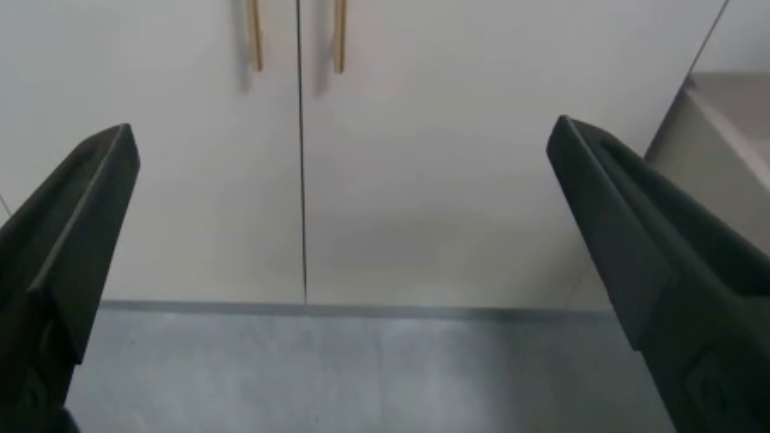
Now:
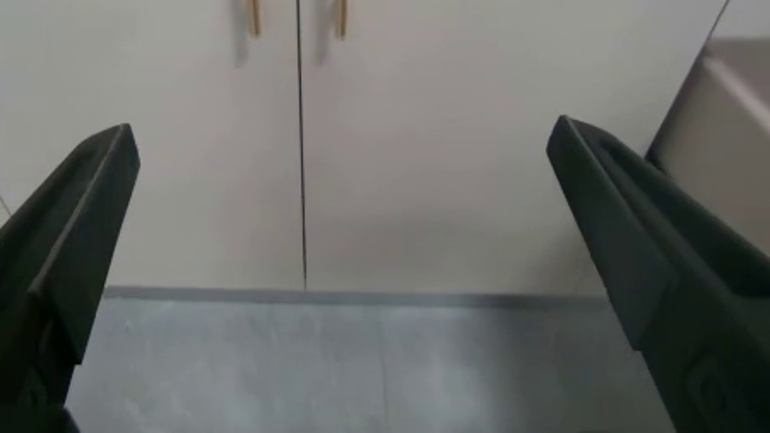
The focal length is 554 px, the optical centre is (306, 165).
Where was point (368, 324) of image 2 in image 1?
[366, 335]
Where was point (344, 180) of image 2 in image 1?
[343, 200]
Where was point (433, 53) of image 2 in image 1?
[429, 83]
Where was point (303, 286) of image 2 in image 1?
[303, 298]
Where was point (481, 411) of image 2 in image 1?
[477, 420]
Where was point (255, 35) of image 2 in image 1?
[258, 69]
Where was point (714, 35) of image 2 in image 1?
[698, 65]
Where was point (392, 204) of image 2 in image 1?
[389, 223]
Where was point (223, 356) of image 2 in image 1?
[225, 367]
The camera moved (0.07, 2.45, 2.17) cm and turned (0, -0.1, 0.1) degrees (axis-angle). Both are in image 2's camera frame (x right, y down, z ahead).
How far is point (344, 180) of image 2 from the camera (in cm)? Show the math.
In image 1: (343, 200)
Lens distortion: small
Corrected for the turn = (343, 200) rotated by (0, 0.1, -0.1) degrees = (344, 200)
Shift in y = 200 - 180 = 20 px
Pixels from centre = 200 - 165 = 35 px
Depth = (focal length * move down - pixels from centre * move ahead) / shift = (554 * 2.45 - 35 * 2.17) / 20 = (1357.3 - 75.95) / 20 = 1281.35 / 20 = 64.1 cm
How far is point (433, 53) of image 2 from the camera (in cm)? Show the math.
In image 1: (429, 83)
Lens distortion: small
Corrected for the turn = (429, 83) rotated by (0, 0.1, -0.1) degrees = (430, 83)
Shift in y = 83 - 53 = 30 px
Pixels from centre = 83 - 165 = -82 px
Depth = (focal length * move down - pixels from centre * move ahead) / shift = (554 * 2.45 - (-82) * 2.17) / 30 = (1357.3 - (-177.94)) / 30 = 1535.24 / 30 = 51.2 cm
